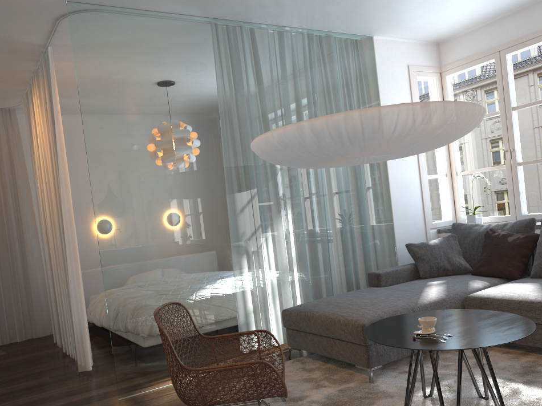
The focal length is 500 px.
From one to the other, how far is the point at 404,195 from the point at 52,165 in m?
3.39

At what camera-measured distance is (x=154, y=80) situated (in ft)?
12.5

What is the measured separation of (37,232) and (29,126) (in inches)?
52.2

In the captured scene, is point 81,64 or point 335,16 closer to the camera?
point 81,64

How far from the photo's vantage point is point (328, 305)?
3.80 m

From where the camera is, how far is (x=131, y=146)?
12.1 ft

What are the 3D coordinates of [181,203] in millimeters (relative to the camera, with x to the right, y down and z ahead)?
(-685, 8, 3841)

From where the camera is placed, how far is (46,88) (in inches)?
171

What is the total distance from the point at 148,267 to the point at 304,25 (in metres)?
2.52

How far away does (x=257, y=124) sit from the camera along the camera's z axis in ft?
14.0

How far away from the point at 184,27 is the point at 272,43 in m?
0.81

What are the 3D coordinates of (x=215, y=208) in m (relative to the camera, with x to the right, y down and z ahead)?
(-0.44, 0.05, 3.99)

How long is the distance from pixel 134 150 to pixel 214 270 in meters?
1.09

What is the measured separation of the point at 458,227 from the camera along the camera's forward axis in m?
4.81

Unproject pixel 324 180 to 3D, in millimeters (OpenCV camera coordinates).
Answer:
(483, -202, 4603)

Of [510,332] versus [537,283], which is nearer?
[510,332]

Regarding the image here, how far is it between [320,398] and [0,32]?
11.6ft

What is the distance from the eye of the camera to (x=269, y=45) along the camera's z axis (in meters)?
4.40

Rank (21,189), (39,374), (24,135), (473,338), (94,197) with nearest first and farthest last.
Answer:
(473,338) → (94,197) → (39,374) → (21,189) → (24,135)

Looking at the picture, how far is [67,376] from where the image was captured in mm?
4228

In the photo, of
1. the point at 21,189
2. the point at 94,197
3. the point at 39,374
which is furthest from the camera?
the point at 21,189

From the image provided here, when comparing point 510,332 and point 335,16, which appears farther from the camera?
point 335,16

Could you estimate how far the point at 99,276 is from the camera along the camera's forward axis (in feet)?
20.5
